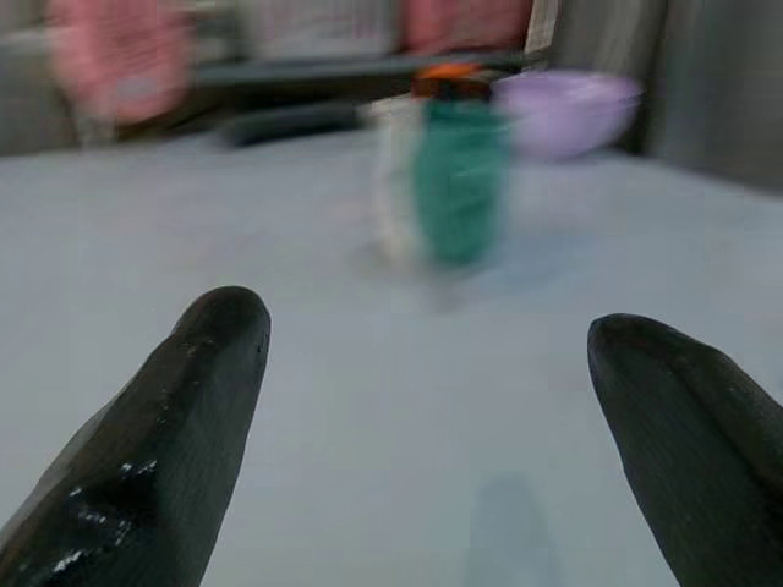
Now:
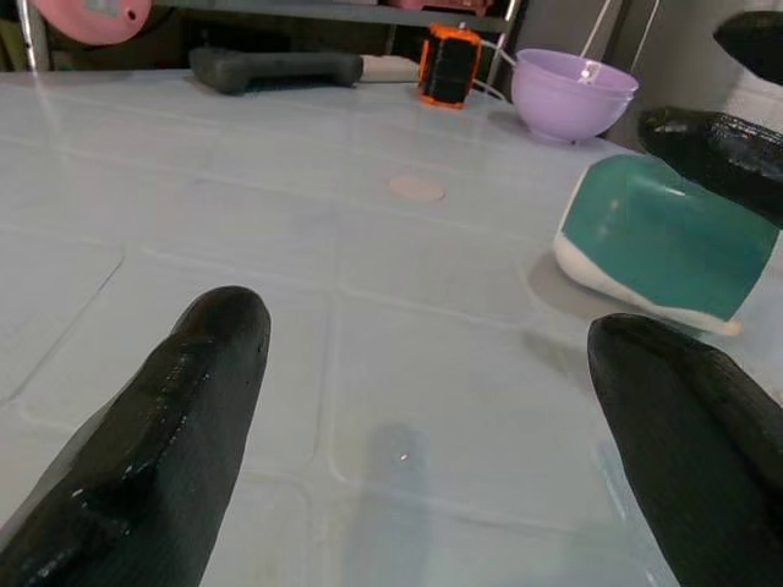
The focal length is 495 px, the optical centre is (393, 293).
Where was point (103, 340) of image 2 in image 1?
[17, 334]
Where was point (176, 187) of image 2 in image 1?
[142, 227]
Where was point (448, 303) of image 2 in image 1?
[302, 307]
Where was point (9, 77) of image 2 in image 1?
[77, 156]
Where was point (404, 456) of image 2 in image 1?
hidden
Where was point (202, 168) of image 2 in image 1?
[173, 211]
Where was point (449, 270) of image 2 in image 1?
[325, 281]
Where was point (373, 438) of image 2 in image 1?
hidden
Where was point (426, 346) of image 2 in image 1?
hidden
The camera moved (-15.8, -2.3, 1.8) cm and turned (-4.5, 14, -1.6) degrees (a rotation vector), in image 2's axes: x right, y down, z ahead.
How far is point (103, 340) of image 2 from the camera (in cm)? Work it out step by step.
Match in image 1: (17, 334)
Lens distortion: small
With the camera's turn undone = (17, 334) rotated by (4.5, -14, 1.6) degrees = (-222, 285)
Shift in x = -222 − 103 = -325 px
Pixels from centre = -222 − 393 = -615 px
Depth = (focal length × move right − pixels from centre × move ahead) / shift = (495 × (-15.8) − (-615) × 1.8) / (-325) = (-7821 − (-1107)) / (-325) = -6714 / (-325) = 20.7 cm
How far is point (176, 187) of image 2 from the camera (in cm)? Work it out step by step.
Match in image 1: (142, 227)
Lens distortion: small
With the camera's turn undone = (142, 227) rotated by (4.5, -14, 1.6) degrees = (-39, 161)
Shift in x = -39 − 176 = -215 px
Pixels from centre = -39 − 393 = -432 px
Depth = (focal length × move right − pixels from centre × move ahead) / shift = (495 × (-15.8) − (-432) × 1.8) / (-215) = (-7821 − (-777.6)) / (-215) = -7043.4 / (-215) = 32.8 cm
